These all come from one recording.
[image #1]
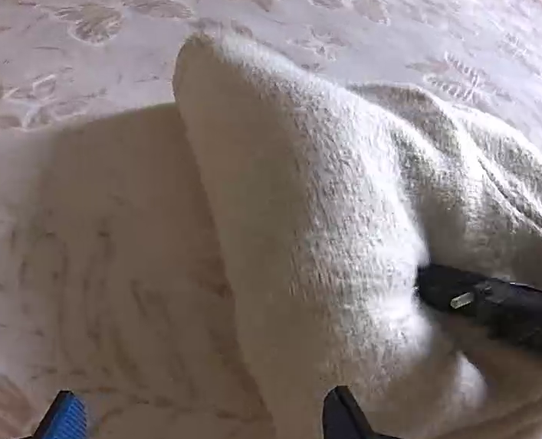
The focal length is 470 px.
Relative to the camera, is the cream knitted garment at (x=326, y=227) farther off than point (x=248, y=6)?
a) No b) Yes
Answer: a) No
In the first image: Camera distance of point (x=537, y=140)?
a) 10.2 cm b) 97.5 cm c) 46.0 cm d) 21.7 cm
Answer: c) 46.0 cm
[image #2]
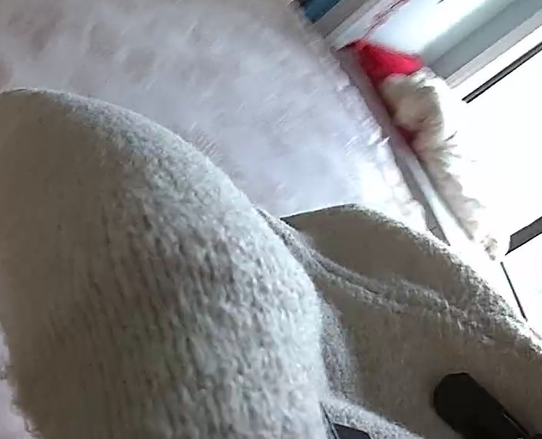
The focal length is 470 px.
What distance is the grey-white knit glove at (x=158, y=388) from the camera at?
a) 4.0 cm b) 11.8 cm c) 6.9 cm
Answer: c) 6.9 cm
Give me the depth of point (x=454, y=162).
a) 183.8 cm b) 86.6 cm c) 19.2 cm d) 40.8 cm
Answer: a) 183.8 cm
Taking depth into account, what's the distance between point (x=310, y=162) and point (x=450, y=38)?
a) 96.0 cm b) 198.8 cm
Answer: b) 198.8 cm
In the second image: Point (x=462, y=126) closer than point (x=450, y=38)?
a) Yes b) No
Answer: a) Yes
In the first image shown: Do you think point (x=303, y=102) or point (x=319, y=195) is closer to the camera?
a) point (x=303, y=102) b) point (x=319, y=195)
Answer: b) point (x=319, y=195)
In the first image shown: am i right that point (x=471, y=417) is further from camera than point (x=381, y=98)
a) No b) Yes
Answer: a) No
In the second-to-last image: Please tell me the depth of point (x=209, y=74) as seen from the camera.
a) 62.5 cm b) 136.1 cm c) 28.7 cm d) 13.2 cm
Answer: c) 28.7 cm
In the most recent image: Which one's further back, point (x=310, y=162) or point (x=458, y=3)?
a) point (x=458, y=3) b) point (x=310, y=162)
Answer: a) point (x=458, y=3)
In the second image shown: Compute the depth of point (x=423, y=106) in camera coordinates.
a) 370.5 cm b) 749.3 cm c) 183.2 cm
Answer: c) 183.2 cm
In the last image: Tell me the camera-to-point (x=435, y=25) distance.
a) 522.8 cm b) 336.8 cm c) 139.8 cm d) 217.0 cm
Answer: d) 217.0 cm
